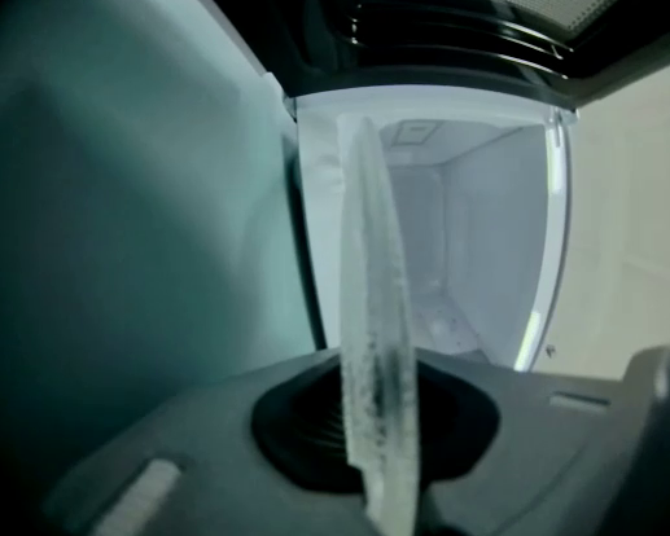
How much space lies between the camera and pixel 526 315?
0.150 m

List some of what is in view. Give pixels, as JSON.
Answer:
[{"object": "glass plate", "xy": [376, 436]}]

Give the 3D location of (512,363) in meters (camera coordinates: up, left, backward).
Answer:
(-0.123, -0.210, -0.172)

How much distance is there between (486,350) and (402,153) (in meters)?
0.355

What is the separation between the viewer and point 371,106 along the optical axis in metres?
0.112

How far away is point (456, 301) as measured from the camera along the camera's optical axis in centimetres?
33.3

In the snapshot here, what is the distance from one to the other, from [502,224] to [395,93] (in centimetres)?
19.1

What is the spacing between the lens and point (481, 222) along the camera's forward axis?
228 millimetres

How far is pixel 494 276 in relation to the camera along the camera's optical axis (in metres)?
0.209

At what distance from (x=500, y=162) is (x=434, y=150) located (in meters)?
0.139

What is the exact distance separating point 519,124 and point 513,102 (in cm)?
3.1

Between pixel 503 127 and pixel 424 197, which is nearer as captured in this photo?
pixel 503 127

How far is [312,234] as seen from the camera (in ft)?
0.545

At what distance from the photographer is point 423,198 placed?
357 millimetres

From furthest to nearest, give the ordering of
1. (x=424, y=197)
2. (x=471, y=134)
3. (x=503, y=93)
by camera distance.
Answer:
(x=424, y=197)
(x=471, y=134)
(x=503, y=93)

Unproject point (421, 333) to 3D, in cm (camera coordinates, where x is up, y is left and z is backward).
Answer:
(-11.8, -15.0, -31.9)

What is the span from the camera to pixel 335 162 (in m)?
0.137

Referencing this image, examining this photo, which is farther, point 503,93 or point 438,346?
point 438,346
